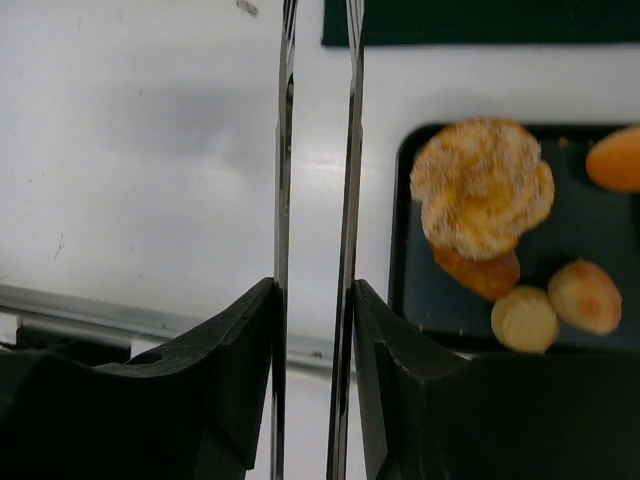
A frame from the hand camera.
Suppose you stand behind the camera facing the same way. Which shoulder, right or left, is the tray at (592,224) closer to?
right
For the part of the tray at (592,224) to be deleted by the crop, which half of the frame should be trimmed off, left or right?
right
